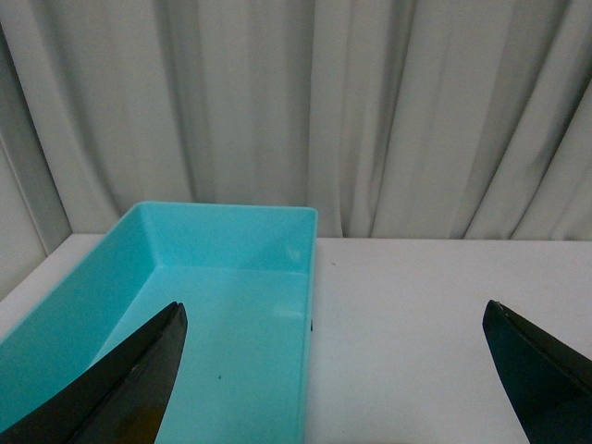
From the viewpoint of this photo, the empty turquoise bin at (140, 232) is 493 millimeters away.
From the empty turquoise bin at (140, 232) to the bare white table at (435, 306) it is 400 millimeters.
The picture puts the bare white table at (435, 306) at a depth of 476 millimeters.
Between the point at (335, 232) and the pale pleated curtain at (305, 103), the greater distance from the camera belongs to the point at (335, 232).
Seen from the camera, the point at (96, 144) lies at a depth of 532 millimeters.
